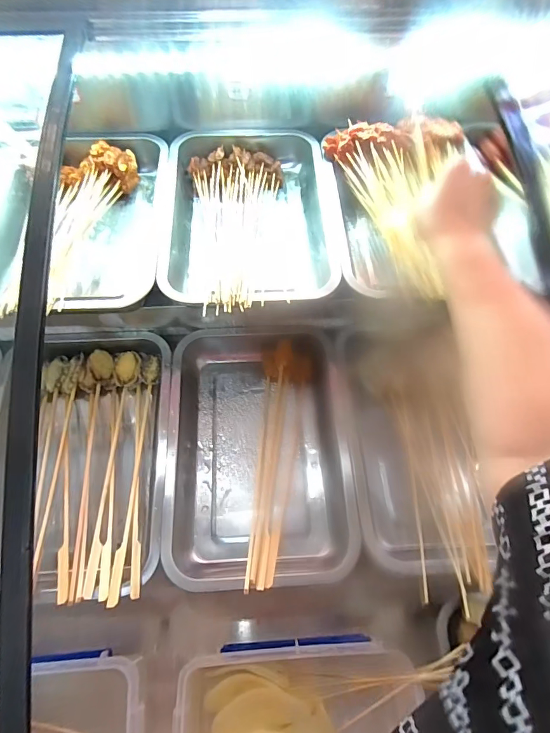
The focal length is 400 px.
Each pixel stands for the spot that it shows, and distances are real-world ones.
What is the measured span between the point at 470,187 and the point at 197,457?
0.427 metres

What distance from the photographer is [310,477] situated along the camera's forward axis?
514 millimetres

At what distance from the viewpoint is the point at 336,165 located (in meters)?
0.553

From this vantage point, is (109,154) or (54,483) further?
(109,154)

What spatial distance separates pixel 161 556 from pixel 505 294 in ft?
1.365

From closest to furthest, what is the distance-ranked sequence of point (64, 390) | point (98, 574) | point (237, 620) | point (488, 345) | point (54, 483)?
point (488, 345), point (98, 574), point (54, 483), point (64, 390), point (237, 620)

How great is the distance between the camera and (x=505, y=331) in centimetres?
29.9

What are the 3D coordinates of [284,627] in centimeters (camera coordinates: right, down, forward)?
(1.3, 38.0, 58.4)

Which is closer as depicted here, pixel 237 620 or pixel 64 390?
pixel 64 390

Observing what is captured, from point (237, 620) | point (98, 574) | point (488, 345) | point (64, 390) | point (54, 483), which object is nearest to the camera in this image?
point (488, 345)

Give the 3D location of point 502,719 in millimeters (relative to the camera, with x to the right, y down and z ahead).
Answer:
(101, 156, 177)

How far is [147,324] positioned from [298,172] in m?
0.320

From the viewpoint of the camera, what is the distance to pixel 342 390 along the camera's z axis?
54.6cm

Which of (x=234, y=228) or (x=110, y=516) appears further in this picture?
(x=234, y=228)

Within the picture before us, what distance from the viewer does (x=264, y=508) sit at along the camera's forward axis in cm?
45.3

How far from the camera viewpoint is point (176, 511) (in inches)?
17.57

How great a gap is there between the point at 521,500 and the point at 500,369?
90 millimetres

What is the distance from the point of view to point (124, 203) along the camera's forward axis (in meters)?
0.569

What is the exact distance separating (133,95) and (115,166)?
0.132 metres

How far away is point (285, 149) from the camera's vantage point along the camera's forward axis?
591 mm

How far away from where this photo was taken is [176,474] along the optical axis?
0.463 m

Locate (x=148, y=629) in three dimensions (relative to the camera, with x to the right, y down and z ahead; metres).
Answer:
(-0.163, 0.339, 0.516)

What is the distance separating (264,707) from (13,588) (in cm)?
31.1
